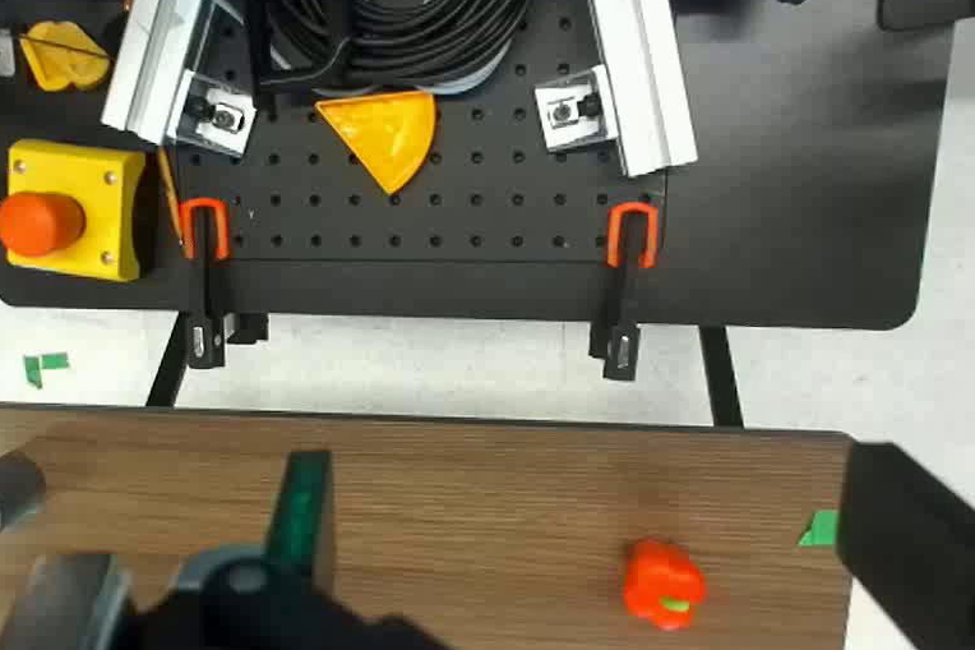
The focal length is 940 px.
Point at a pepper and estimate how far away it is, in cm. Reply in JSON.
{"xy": [659, 577], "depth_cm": 60.2}
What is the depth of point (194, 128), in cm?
59.3
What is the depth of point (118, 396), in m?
1.459
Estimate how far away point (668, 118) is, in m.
0.537
